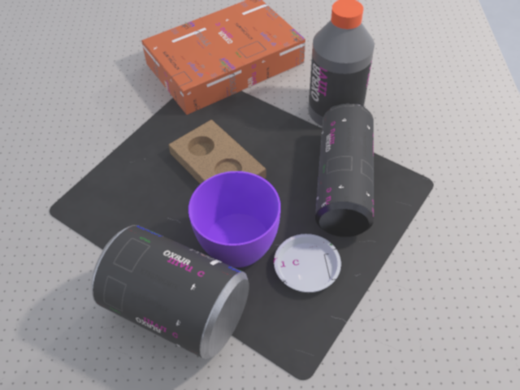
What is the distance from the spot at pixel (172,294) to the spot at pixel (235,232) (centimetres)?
12

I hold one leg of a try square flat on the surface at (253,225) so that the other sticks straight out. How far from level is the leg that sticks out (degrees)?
90

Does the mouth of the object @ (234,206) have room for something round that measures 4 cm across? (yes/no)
Yes

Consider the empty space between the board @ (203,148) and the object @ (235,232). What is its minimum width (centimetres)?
1

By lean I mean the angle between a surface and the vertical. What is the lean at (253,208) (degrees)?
19

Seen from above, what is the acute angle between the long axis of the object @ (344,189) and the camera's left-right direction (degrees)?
83

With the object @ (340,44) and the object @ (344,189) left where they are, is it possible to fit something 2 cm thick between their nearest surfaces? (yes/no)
No

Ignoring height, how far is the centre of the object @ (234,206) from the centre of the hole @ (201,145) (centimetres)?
12

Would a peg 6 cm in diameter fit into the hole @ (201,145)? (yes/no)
No

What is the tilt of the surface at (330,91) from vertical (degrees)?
0

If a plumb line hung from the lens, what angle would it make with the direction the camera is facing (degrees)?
37

